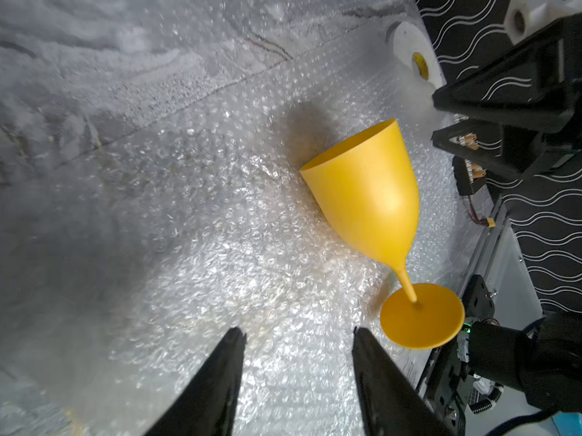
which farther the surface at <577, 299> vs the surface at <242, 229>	the surface at <577, 299>
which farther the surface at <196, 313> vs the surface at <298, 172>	the surface at <298, 172>
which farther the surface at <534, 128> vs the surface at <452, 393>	the surface at <452, 393>
